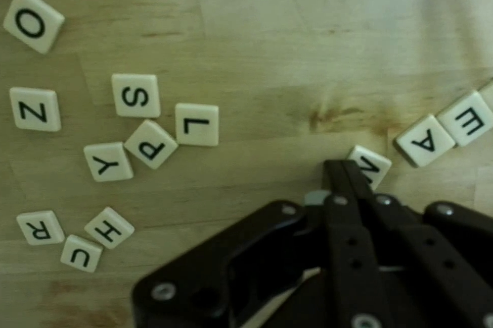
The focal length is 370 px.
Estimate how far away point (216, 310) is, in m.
0.086
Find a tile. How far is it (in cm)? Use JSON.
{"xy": [36, 107], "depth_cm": 16.4}
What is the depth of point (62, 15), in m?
0.151
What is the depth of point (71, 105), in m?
0.167
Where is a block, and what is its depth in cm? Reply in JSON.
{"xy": [33, 20], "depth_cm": 14.8}
